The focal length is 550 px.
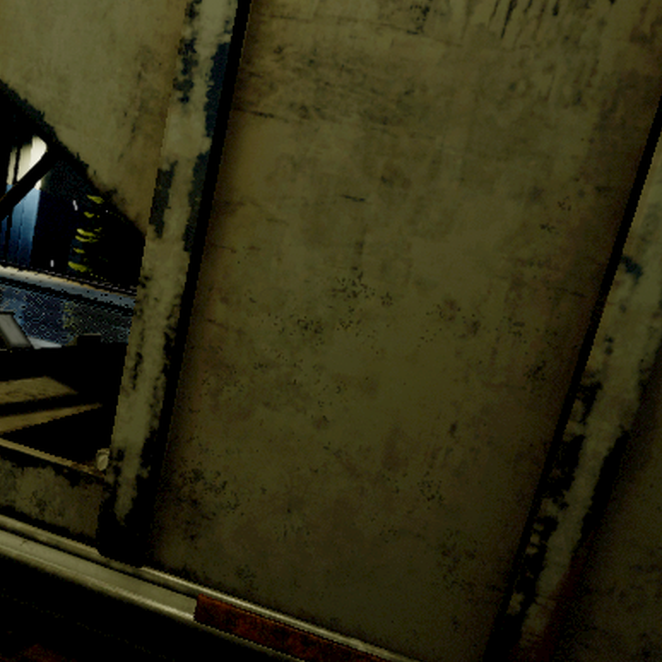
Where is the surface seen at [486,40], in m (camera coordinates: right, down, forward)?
(0.36, -0.69, 1.43)

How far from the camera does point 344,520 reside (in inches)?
58.9

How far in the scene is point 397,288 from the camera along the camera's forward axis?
146 centimetres

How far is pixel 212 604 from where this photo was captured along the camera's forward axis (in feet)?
5.02

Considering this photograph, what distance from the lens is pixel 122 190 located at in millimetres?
1577

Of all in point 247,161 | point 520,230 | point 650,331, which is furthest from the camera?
point 247,161

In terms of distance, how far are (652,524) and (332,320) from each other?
95cm

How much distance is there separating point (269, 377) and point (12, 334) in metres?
3.54

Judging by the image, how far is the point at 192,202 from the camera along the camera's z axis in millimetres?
1462

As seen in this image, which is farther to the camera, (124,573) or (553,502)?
(124,573)

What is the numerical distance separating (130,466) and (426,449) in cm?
84

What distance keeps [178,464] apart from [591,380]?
1.12 m

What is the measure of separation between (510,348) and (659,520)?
1.82 feet

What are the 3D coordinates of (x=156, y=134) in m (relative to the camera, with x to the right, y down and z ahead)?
(-0.49, -0.54, 1.56)

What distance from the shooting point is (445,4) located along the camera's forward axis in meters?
1.44

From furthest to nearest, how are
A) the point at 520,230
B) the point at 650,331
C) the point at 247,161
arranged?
the point at 247,161, the point at 520,230, the point at 650,331

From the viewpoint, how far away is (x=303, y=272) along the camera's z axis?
1502mm

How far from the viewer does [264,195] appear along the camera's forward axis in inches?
59.6

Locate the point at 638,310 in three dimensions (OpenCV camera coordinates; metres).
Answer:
(0.69, -0.04, 1.31)

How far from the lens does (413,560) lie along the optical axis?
4.82 ft

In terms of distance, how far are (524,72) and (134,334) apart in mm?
1181

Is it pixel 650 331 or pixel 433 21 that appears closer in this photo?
pixel 650 331

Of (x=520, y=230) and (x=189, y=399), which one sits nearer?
(x=520, y=230)
